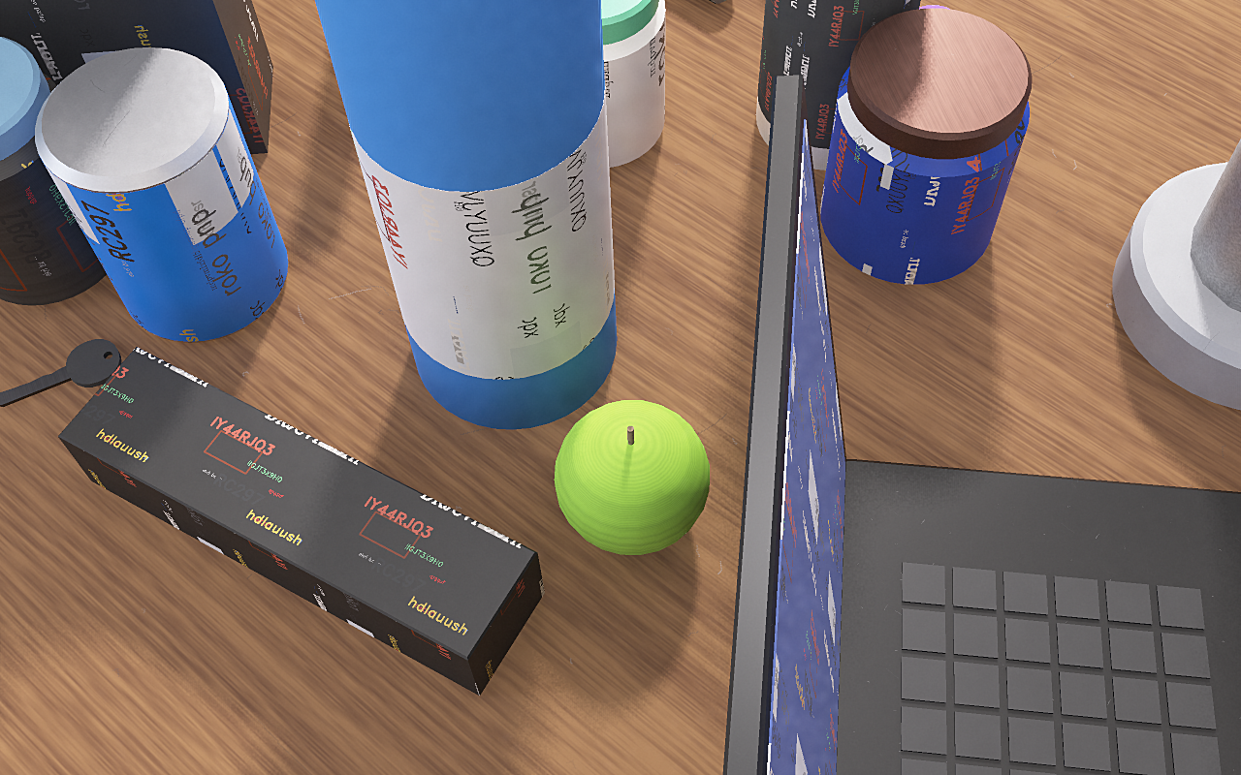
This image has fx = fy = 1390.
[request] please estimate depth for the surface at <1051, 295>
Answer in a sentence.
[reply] The camera is 612 millimetres from the surface at <1051, 295>.
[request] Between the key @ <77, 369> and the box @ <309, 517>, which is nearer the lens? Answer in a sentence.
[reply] The closer one is the box.
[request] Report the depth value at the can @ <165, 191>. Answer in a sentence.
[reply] It's about 524 millimetres away.
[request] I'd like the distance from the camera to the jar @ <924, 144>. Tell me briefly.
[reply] Around 538 millimetres.
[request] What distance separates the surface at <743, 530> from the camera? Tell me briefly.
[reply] Looks like 311 millimetres.
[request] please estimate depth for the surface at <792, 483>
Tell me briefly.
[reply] 341 millimetres.
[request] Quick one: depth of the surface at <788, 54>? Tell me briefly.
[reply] Estimated at 602 millimetres.
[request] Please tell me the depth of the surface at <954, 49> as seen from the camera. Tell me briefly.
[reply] Around 556 millimetres.
